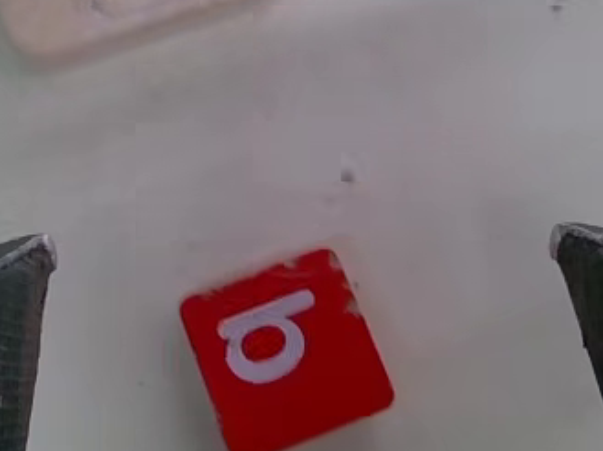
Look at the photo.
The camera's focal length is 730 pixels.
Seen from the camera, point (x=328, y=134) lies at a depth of 0.14 m.
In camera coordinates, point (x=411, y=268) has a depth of 0.13 m.
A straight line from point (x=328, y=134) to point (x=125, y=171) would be 0.04 m long.
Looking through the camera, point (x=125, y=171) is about 0.14 m away.
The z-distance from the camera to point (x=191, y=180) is 0.14 m.
